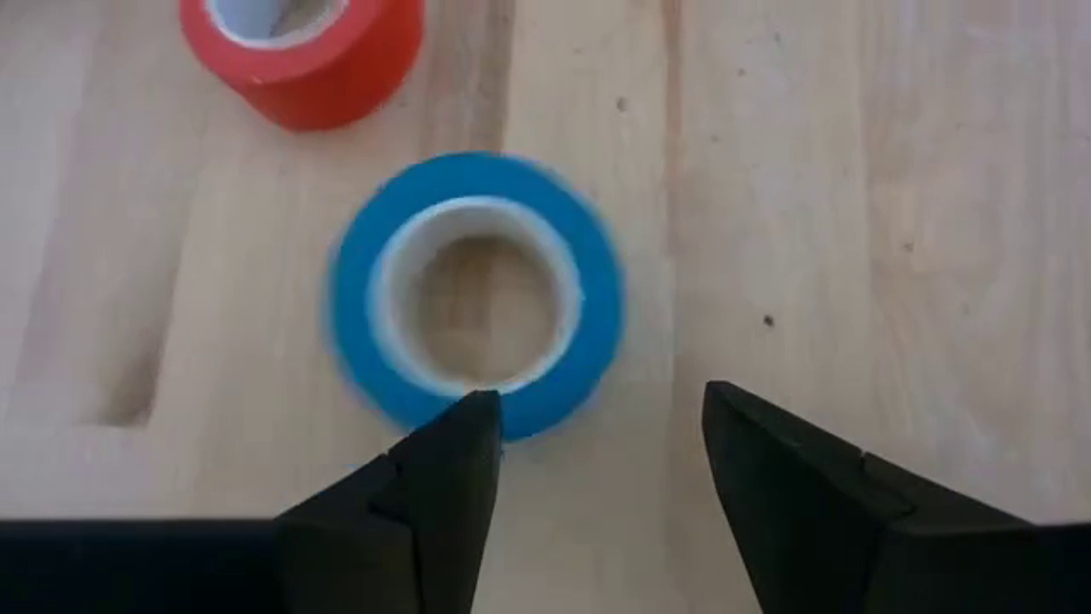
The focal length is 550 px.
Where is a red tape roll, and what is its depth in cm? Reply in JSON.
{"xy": [316, 75], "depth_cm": 14.3}
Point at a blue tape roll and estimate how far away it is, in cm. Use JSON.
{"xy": [461, 176], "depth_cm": 12.6}
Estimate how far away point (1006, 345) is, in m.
0.13
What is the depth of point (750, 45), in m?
0.15
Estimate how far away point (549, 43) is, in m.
0.16
